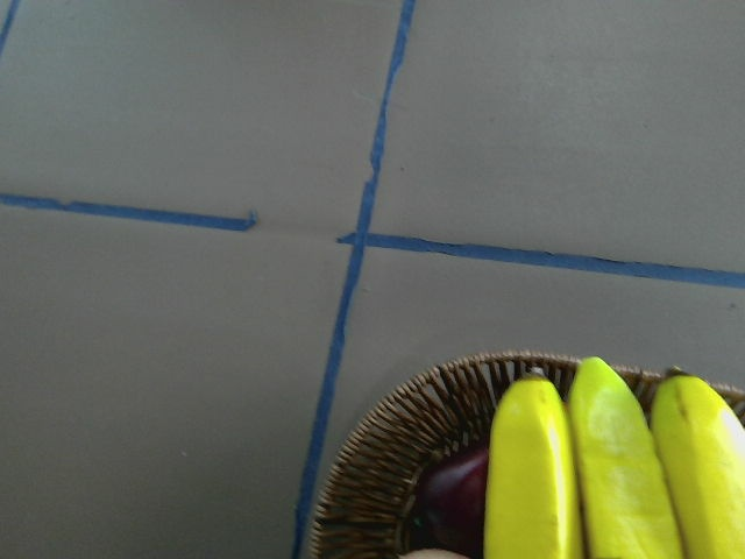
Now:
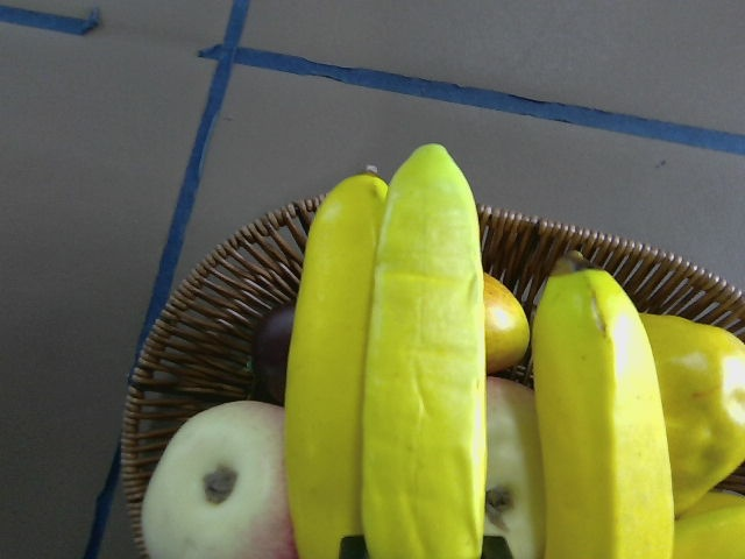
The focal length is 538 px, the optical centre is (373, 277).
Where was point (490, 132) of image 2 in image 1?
[582, 289]
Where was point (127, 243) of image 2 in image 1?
[289, 395]
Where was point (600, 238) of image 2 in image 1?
hidden
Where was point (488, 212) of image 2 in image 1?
hidden
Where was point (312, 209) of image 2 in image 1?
[453, 369]
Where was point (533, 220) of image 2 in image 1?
[636, 371]
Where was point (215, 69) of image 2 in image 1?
[352, 251]
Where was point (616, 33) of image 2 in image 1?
[676, 203]
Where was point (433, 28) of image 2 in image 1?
[524, 209]
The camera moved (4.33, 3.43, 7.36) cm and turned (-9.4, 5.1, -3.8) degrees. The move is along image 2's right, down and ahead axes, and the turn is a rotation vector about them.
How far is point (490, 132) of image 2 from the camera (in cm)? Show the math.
Match in image 1: (582, 289)
Lens distortion: small
With the camera's turn undone = (582, 289) rotated by (9.4, -5.1, 3.8) degrees = (532, 213)
Disparity in y = 213 - 132 = 81 px
Pixels from centre = 213 - 277 = -64 px
Depth = (focal length × move down - pixels from centre × move ahead) / disparity = (538 × 3.43 - (-64) × 7.36) / 81 = (1845.34 - (-471.04)) / 81 = 2316.38 / 81 = 28.6 cm
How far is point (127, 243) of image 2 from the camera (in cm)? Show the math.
Match in image 1: (289, 395)
Lens distortion: small
With the camera's turn undone = (289, 395) rotated by (9.4, -5.1, 3.8) degrees = (237, 299)
Disparity in x = 237 - 127 = 110 px
Pixels from centre = 237 - 373 = -136 px
Depth = (focal length × move right - pixels from centre × move ahead) / disparity = (538 × 4.33 - (-136) × 7.36) / 110 = (2329.54 - (-1000.96)) / 110 = 3330.5 / 110 = 30.3 cm
